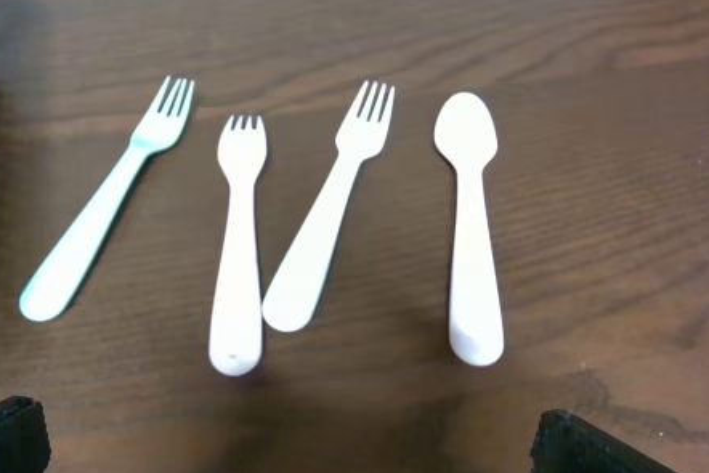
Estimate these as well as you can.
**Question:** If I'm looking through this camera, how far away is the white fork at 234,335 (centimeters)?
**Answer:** 22.2

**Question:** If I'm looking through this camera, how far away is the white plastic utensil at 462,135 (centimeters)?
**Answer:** 28.7

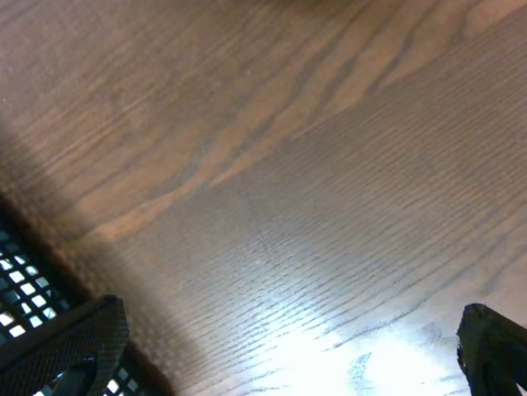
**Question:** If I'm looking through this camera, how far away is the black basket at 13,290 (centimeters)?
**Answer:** 25.7

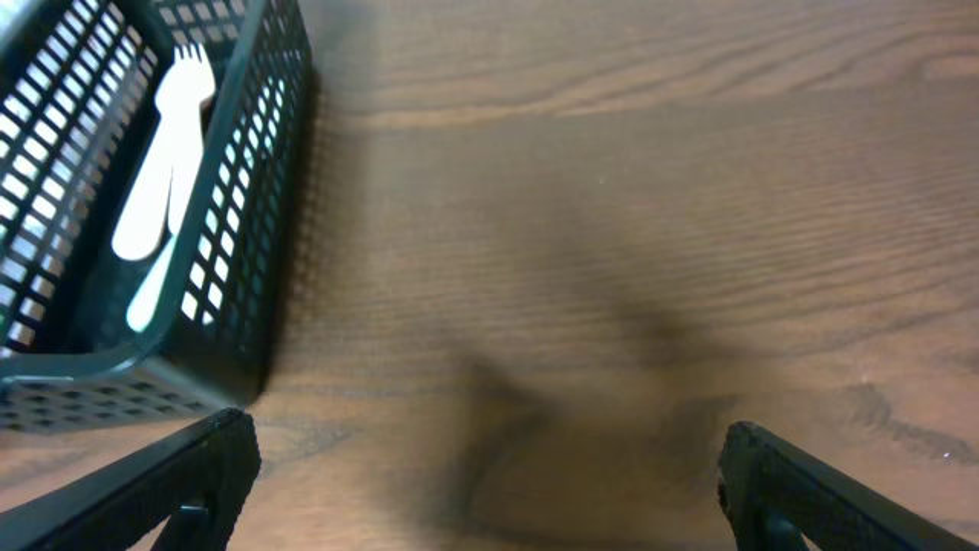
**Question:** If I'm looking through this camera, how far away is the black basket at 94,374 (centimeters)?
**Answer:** 14.7

